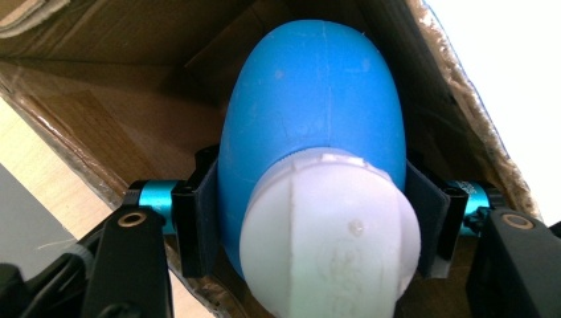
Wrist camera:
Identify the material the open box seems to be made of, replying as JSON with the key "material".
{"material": "cardboard"}
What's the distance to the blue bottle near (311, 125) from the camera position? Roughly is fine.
Looks like 7cm.
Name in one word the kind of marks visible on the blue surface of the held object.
Scratches
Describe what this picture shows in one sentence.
A robot gripper with black fingers holds a blue bottle with a white cap above an open cardboard box.
